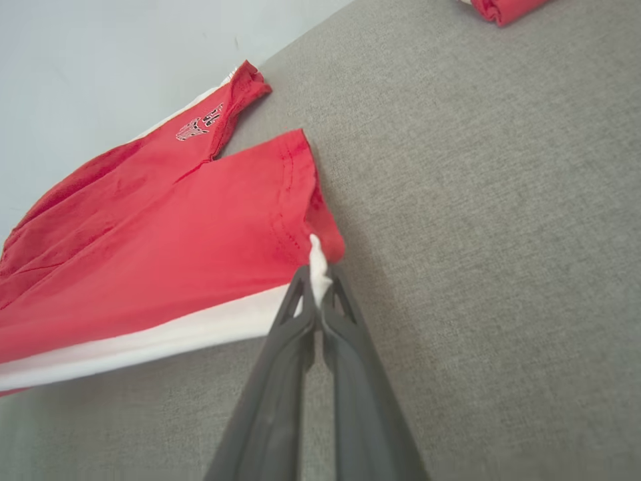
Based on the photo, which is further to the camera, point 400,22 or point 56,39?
point 56,39

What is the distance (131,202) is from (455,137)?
0.251m

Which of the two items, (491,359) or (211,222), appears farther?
(211,222)

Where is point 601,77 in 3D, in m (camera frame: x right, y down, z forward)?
(0.132, -0.077, 0.150)

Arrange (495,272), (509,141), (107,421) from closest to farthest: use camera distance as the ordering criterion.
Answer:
1. (495,272)
2. (509,141)
3. (107,421)

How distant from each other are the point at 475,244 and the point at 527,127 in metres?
0.066

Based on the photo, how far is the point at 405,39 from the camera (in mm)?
242

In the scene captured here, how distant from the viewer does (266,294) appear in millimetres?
154

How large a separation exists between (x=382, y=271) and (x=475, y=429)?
73mm

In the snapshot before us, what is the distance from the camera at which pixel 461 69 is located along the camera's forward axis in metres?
0.196

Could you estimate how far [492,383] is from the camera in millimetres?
113

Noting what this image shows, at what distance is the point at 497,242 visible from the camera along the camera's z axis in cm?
13.5

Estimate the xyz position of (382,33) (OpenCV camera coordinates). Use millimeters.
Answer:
(48, -161, 265)

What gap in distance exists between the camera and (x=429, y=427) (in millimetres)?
115

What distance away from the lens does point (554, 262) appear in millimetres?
121

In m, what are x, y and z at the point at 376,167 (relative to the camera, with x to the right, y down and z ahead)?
(0.032, -0.041, 0.186)

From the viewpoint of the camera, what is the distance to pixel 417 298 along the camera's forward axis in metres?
0.139

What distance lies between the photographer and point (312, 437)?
131mm

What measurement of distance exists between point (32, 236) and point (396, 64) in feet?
1.091

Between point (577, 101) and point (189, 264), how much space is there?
0.213 meters

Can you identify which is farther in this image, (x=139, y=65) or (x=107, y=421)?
(x=139, y=65)

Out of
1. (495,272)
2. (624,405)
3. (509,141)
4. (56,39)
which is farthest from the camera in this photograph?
(56,39)

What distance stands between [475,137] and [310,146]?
0.330 ft
